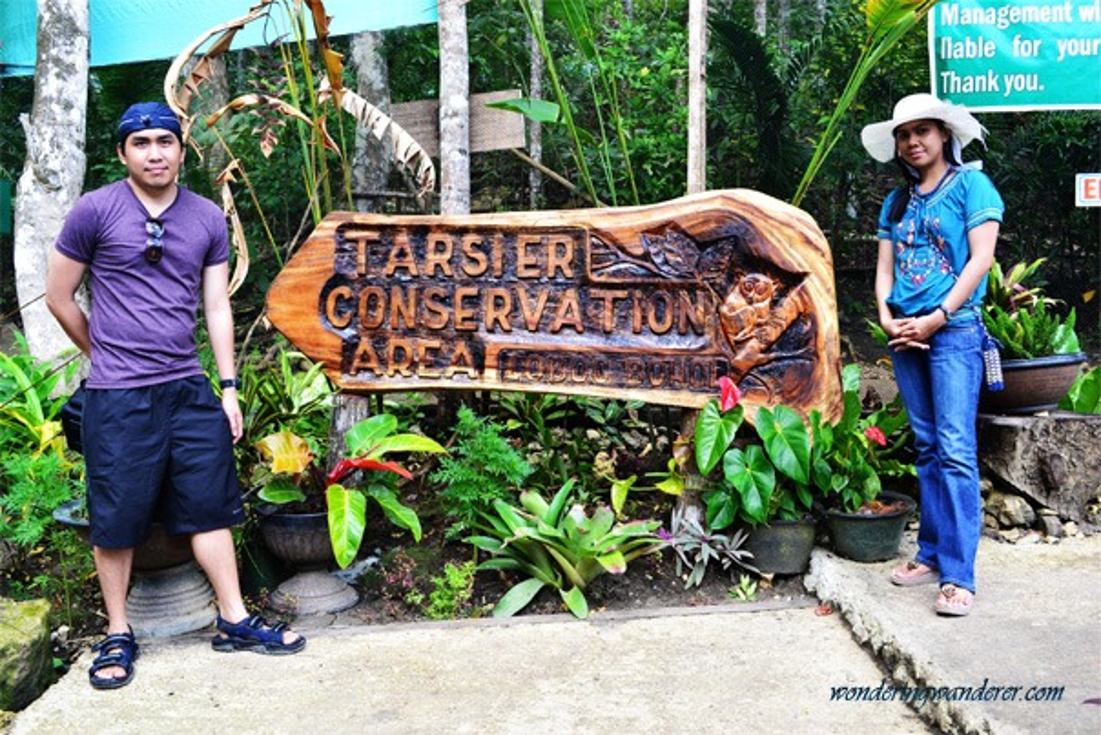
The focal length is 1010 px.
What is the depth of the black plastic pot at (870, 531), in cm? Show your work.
Endpoints: (824, 514), (913, 514)
Actual span: about 35.4 cm
Span in the image = 913 - 824 = 89 px
Depth = focal length * actual span / span in the image = 1010 * 35.4 / 89 = 401.7 cm
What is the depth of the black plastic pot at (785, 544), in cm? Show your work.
Endpoints: (746, 546), (814, 546)
Actual span: about 27.3 cm
Span in the image = 814 - 746 = 68 px
Depth = focal length * actual span / span in the image = 1010 * 27.3 / 68 = 405.5 cm
